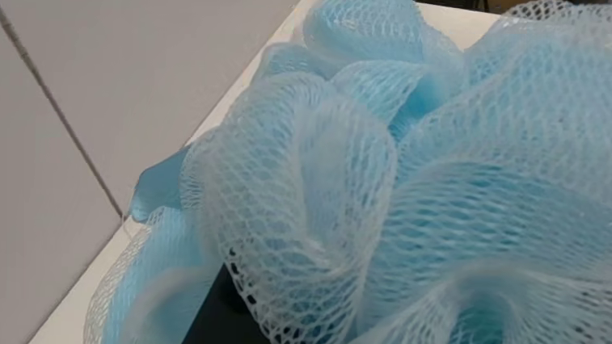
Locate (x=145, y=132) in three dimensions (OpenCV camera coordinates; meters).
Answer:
(-0.139, -0.035, 0.466)

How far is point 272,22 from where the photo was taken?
0.639 meters

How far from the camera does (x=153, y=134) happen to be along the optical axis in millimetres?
479

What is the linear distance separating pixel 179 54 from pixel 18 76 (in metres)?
0.166

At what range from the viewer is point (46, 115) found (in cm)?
36.5

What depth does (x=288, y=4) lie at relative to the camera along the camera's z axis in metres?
0.667

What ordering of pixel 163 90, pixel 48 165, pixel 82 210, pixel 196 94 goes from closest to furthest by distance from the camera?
pixel 48 165
pixel 82 210
pixel 163 90
pixel 196 94

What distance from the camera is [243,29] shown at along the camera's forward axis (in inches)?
22.76

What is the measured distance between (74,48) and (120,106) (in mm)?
67

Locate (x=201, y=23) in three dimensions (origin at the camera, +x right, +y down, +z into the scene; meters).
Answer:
(-0.099, -0.142, 0.507)

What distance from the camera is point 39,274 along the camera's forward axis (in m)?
0.393

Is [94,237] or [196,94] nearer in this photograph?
[94,237]

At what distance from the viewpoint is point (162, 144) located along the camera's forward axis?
0.494 m

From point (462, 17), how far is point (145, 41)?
14.96 inches

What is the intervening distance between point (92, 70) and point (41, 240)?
128 millimetres

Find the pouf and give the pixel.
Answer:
[475,202]

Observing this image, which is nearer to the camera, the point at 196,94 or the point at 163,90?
the point at 163,90

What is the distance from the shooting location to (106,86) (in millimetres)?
410
